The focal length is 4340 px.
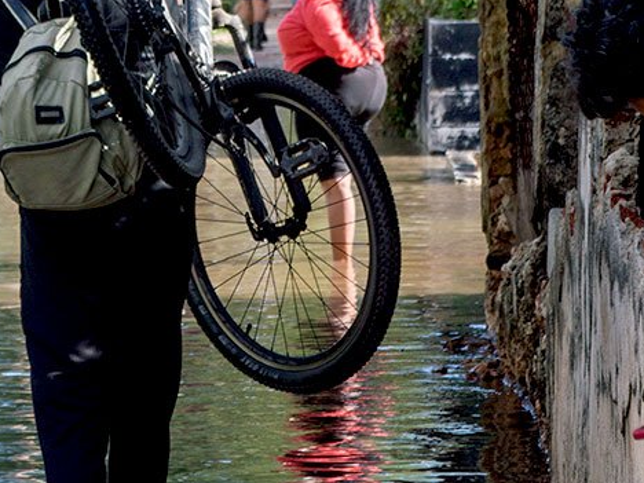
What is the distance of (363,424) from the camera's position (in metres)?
14.9

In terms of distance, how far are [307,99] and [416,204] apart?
48.9 feet

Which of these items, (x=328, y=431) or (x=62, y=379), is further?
(x=328, y=431)

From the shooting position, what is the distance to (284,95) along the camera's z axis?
1095cm

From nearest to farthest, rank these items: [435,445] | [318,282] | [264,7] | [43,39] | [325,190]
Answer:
[43,39] < [325,190] < [435,445] < [318,282] < [264,7]

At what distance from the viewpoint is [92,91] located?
31.3 feet

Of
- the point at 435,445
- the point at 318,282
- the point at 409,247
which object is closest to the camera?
the point at 435,445

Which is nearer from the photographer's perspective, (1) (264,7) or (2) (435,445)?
(2) (435,445)

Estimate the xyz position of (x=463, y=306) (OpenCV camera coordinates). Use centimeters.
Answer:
(63, 29, 1930)

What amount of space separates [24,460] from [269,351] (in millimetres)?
2565

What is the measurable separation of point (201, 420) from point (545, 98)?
179 cm

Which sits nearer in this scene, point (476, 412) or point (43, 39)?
point (43, 39)

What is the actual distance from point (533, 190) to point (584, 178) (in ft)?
11.7

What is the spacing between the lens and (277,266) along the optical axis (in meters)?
18.2

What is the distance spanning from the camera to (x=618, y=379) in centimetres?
1027

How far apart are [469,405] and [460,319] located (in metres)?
3.19

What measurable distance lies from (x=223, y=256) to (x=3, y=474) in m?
6.37

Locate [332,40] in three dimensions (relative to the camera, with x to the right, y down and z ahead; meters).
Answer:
(0.05, -0.90, 19.45)

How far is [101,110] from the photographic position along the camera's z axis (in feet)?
31.3

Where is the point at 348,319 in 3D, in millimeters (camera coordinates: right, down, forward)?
(79, 231, 12795)

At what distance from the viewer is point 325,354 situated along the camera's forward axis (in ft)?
36.4

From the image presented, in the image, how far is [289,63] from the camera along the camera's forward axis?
64.0 feet

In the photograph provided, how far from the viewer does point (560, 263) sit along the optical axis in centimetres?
1294
